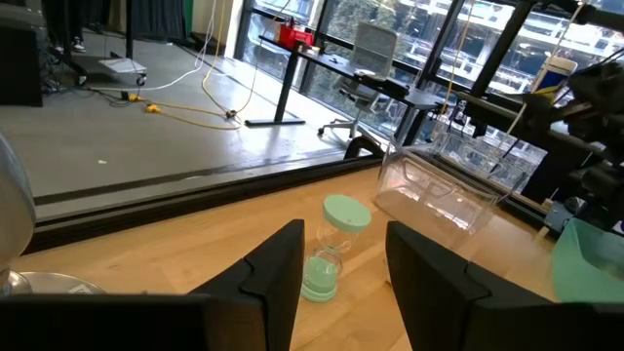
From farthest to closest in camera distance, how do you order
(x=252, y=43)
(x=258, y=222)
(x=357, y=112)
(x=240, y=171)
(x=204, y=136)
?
(x=252, y=43) > (x=357, y=112) > (x=204, y=136) > (x=240, y=171) > (x=258, y=222)

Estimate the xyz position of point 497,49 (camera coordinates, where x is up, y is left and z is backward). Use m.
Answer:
(0.444, -0.626, -1.070)

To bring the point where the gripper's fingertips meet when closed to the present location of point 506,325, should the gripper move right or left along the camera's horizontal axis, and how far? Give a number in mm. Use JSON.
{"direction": "right", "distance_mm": 19}

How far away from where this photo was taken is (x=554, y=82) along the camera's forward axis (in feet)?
3.408

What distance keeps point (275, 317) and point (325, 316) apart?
24.8cm

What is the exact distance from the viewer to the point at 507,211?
0.657 meters

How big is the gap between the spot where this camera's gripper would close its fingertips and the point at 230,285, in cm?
5.5

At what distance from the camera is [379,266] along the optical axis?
380mm

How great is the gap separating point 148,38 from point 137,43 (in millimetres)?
187

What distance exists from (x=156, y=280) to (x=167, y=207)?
0.300 ft

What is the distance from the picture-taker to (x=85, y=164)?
1.734 meters

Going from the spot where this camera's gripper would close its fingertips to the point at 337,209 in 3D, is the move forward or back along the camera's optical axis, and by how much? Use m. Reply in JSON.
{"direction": "forward", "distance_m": 0.163}

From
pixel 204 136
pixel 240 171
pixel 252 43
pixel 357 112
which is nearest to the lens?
pixel 240 171

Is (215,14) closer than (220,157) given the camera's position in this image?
No

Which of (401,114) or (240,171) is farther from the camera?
(401,114)

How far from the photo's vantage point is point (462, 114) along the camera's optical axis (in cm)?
117.9

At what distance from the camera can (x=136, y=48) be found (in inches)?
159.45

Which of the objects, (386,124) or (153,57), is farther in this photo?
(153,57)

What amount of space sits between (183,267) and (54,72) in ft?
10.550

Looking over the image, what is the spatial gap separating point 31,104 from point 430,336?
2.869m

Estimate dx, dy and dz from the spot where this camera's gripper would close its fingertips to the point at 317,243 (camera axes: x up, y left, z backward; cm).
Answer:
(-5.9, 0.7, -27.4)

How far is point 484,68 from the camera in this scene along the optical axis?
1111 millimetres

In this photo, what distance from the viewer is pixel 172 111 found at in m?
2.696

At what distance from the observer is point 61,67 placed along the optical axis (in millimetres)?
2780

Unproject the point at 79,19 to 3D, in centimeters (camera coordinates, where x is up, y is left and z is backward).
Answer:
(148.0, 218.0, -289.2)

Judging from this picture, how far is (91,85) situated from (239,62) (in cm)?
245.6

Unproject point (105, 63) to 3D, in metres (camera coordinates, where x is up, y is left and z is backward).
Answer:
(1.042, 1.895, -2.831)
